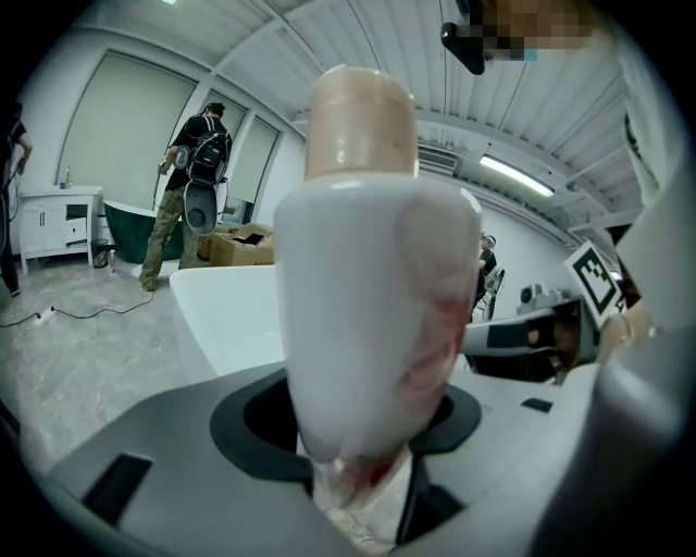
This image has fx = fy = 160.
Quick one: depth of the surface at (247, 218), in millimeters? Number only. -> 3109
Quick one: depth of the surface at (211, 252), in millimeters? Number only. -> 1730
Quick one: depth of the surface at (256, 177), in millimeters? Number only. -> 2792
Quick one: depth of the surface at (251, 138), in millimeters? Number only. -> 2274
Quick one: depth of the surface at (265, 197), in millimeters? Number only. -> 3022
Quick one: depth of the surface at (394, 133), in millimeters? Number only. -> 59
